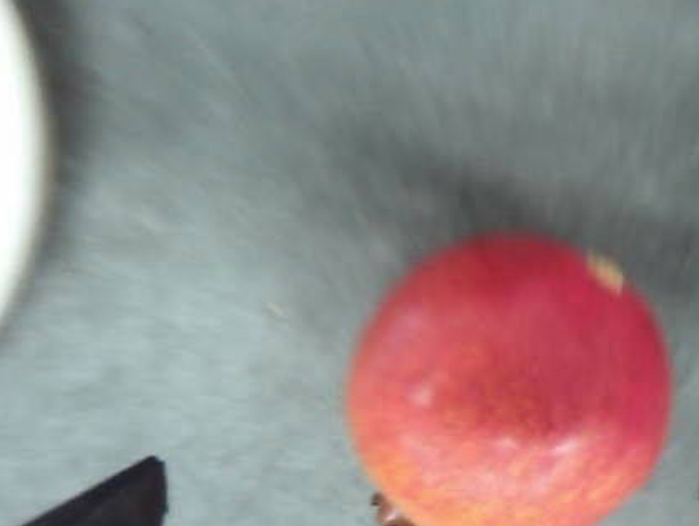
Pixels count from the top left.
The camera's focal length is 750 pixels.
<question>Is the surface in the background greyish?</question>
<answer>Yes, the background surface is greyish.</answer>
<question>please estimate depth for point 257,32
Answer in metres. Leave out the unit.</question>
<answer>0.250</answer>
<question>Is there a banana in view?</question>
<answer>No, there isn't.</answer>
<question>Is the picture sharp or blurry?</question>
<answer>Somewhat blurry</answer>
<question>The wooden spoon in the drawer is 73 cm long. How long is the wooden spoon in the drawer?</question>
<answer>The wooden spoon in the drawer is 73 cm long.</answer>
